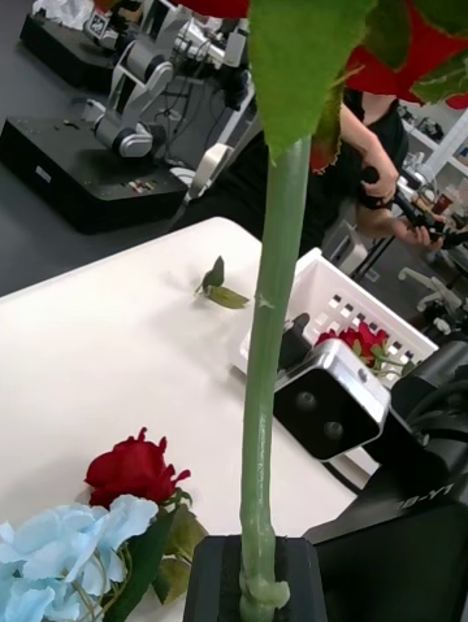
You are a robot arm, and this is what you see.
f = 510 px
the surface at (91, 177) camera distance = 2.11m
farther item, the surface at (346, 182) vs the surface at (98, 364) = the surface at (346, 182)
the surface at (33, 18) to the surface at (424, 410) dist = 3.89m
